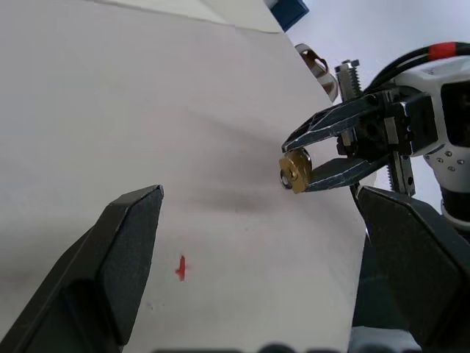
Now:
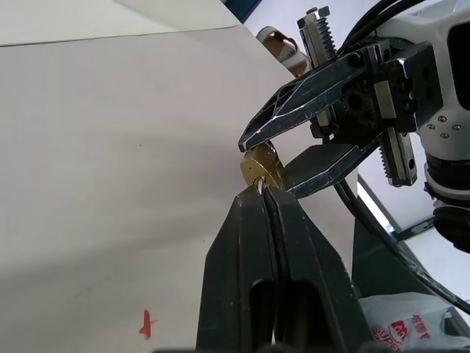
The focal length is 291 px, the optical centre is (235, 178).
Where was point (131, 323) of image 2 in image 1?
[169, 263]
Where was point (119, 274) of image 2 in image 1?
[164, 218]
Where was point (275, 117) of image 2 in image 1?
moved
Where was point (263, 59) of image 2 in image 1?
[299, 69]
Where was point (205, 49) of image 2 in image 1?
[251, 47]
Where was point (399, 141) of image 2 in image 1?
moved
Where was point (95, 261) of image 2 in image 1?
hidden
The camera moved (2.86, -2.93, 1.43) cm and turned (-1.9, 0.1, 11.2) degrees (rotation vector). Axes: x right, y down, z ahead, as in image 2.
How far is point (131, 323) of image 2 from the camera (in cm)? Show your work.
Same point in image 1: (169, 263)
Lens distortion: small
Without the rotation = (169, 263) rotated by (1.9, -0.1, -11.2) degrees = (186, 264)
Parallax in y = 264 − 323 = -59 px
Pixels from centre = 264 − 178 = 86 px
Depth = (focal length × move down − pixels from centre × move ahead) / parallax = (291 × (-2.93) − 86 × 1.43) / (-59) = (-852.63 − 122.98) / (-59) = -975.61 / (-59) = 16.5 cm
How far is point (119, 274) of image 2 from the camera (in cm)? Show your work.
Same point in image 1: (164, 218)
Lens distortion: small
Without the rotation = (164, 218) rotated by (1.9, -0.1, -11.2) degrees = (172, 221)
Parallax in x = 172 − 119 = 53 px
Pixels from centre = 172 − 235 = -63 px
Depth = (focal length × move right − pixels from centre × move ahead) / parallax = (291 × 2.86 − (-63) × 1.43) / 53 = (832.26 − (-90.09)) / 53 = 922.35 / 53 = 17.4 cm
